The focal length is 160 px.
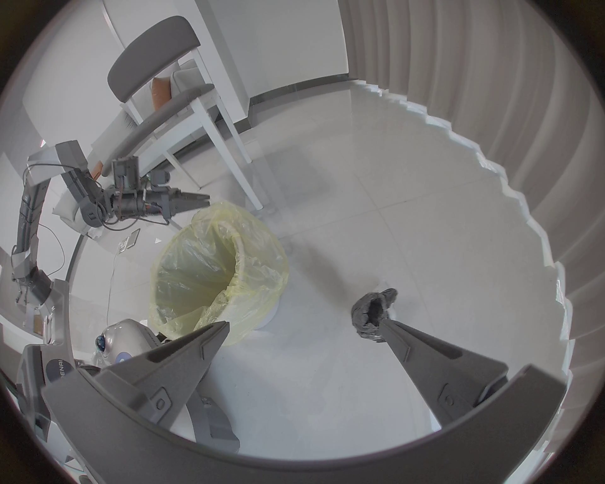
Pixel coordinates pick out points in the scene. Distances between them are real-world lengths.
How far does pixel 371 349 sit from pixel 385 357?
43 mm

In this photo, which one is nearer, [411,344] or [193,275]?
[411,344]

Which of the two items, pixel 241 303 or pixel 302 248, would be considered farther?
pixel 302 248

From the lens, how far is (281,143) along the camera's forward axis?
84.2 centimetres

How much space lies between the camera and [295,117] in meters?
1.01

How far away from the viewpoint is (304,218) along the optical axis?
55.6 cm

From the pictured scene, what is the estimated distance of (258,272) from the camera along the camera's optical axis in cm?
24.7

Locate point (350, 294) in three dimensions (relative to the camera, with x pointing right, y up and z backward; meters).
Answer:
(0.125, -0.137, -0.411)

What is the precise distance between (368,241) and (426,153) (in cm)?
57.4

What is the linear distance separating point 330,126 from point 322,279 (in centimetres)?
87.9

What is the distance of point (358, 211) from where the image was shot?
52.3 cm

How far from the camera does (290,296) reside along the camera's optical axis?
0.45 metres

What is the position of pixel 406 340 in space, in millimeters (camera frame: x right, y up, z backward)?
(51, -48, -65)

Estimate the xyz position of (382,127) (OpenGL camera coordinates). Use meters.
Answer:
(0.450, 0.648, -0.747)

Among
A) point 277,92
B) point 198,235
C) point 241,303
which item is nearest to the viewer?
point 241,303

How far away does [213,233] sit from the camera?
31.1cm

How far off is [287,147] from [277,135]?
20.5cm

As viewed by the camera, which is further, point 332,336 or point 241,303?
point 332,336

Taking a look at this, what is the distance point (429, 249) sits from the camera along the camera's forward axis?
0.41m

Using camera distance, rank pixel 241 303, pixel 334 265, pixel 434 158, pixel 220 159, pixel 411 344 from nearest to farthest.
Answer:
pixel 411 344 < pixel 241 303 < pixel 334 265 < pixel 434 158 < pixel 220 159

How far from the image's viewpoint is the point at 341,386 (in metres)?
0.31

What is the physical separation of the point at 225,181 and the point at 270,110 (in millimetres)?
954

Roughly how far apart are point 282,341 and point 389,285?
32.1cm
